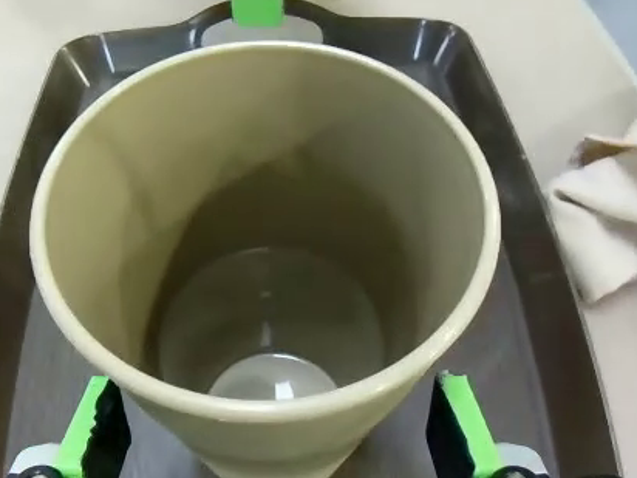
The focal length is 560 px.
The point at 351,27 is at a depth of 36cm.
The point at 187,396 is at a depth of 8cm.
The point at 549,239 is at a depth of 27cm.
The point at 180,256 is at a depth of 16cm.
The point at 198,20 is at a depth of 36cm.
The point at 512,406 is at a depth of 24cm.
